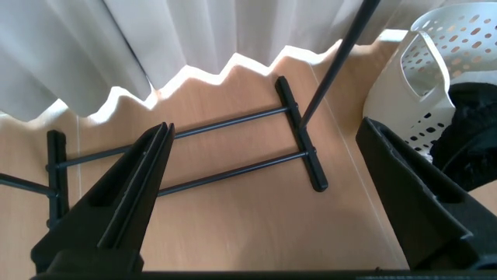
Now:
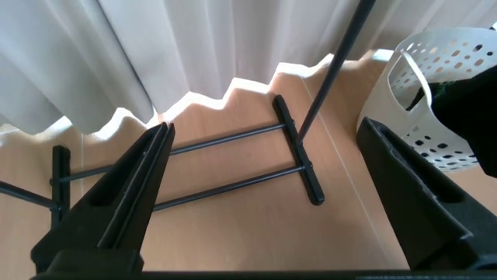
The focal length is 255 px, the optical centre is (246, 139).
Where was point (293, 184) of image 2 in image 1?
[295, 170]
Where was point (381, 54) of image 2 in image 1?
[395, 34]
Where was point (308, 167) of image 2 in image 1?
[312, 153]
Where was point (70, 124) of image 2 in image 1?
[65, 107]
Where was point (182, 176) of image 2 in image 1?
[181, 162]
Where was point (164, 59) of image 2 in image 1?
[159, 38]
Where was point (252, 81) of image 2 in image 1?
[253, 60]
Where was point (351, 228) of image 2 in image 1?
[354, 215]
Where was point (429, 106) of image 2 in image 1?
[446, 91]
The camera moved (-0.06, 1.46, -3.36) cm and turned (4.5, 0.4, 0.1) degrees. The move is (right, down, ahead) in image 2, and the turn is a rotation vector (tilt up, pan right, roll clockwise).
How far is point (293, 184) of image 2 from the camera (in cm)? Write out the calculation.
In image 1: (295, 170)
Lens distortion: small
Corrected for the turn = (295, 170) rotated by (-4.5, -0.4, -0.1) degrees = (294, 190)
Disparity in y = 190 - 184 = 6 px, too small to triangulate
Estimated depth ≈ 82.0 cm
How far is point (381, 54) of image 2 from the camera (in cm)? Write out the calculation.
In image 1: (395, 34)
Lens distortion: small
Corrected for the turn = (395, 34) rotated by (-4.5, -0.4, -0.1) degrees = (388, 57)
Disparity in x = 388 - 381 = 7 px, too small to triangulate
Estimated depth ≈ 104.5 cm
